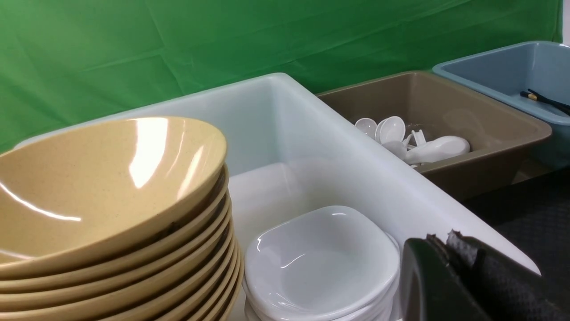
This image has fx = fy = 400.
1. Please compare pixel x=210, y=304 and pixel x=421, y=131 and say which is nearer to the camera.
Pixel x=210, y=304
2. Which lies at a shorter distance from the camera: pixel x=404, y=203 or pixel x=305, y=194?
Pixel x=404, y=203
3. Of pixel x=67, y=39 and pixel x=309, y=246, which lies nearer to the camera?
Pixel x=309, y=246
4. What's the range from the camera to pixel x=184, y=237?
265 mm
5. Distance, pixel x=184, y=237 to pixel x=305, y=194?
313 mm
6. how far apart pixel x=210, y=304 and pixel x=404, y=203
163 mm
